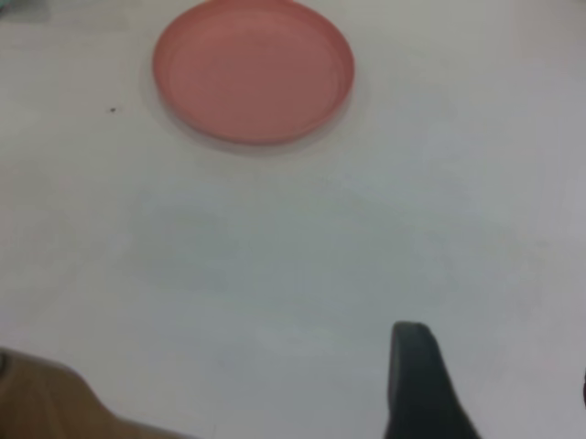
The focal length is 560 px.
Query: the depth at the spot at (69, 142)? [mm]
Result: Around 520 millimetres.
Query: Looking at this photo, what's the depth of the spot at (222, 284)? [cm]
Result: Maybe 45.4 centimetres.
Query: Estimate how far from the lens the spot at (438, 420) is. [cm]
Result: I'd say 8.7 centimetres.
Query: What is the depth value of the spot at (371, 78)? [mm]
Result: Estimated at 584 millimetres.
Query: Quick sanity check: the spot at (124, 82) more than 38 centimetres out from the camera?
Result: yes
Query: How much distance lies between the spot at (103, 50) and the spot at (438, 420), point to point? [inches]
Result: That's roughly 22.8 inches.
